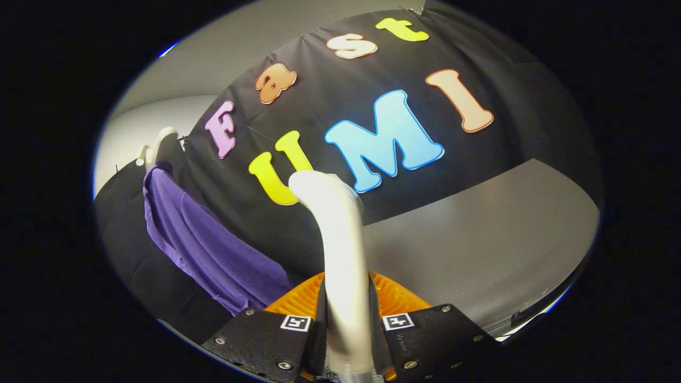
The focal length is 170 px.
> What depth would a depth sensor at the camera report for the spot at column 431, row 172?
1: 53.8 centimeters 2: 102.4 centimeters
1: 53.8 centimeters
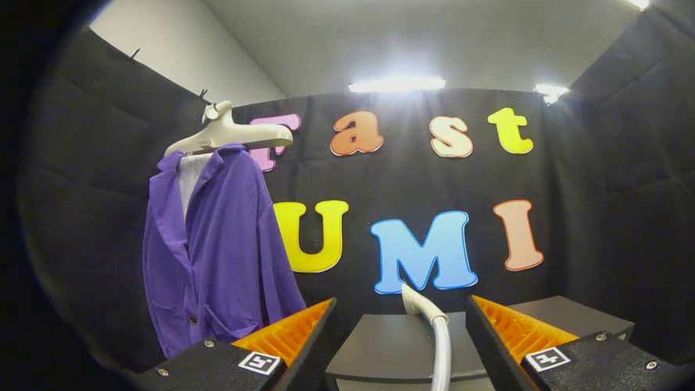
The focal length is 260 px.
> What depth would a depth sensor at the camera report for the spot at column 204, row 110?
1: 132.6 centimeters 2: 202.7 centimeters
1: 132.6 centimeters
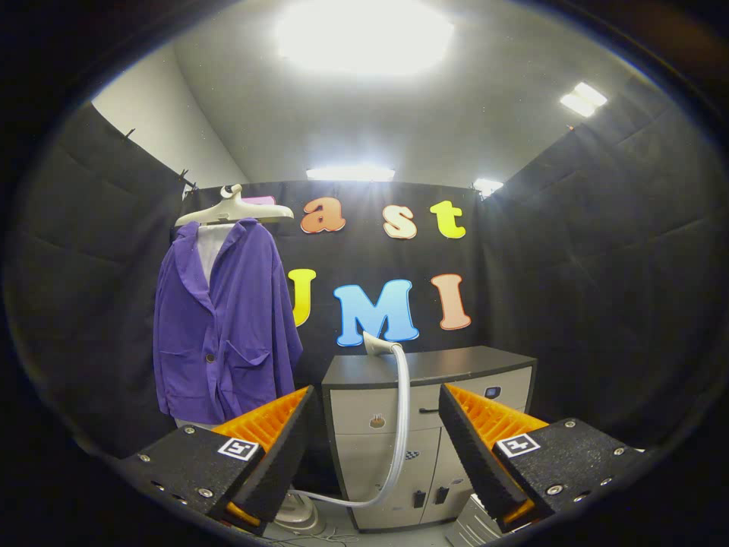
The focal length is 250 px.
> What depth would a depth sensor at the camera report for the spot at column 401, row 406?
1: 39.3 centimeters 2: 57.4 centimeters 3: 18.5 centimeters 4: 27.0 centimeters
1: 39.3 centimeters
